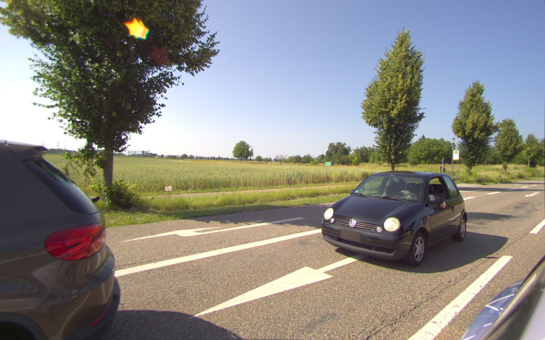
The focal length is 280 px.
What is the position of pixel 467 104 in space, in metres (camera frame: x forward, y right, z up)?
(33.68, 23.75, 7.14)

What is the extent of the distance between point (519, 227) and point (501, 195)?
34.9 ft

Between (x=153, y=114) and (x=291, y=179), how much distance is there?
1356 cm

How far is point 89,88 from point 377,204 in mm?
7834

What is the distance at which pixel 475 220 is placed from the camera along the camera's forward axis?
8.12 m

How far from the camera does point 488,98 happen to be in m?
32.7

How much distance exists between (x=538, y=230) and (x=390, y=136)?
46.5ft

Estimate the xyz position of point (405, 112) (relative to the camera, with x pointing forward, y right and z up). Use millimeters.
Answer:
(19569, 9471, 3617)

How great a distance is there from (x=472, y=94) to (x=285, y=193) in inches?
1254

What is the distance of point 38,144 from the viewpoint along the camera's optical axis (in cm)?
194

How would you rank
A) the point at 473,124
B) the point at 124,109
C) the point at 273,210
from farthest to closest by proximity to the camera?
1. the point at 473,124
2. the point at 273,210
3. the point at 124,109

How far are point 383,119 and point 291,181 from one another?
799cm

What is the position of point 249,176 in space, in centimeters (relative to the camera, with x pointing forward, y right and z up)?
(1940, -132, -64)

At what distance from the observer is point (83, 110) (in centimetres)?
798

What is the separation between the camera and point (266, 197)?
13.1 metres

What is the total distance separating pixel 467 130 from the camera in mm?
33645

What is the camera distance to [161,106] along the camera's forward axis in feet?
32.9

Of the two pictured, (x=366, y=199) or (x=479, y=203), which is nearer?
(x=366, y=199)

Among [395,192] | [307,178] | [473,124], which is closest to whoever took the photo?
[395,192]

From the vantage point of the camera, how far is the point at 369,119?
2165 cm

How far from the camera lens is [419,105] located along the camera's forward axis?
65.8 feet

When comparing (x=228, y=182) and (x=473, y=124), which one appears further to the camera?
(x=473, y=124)

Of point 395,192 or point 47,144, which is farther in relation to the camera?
point 395,192
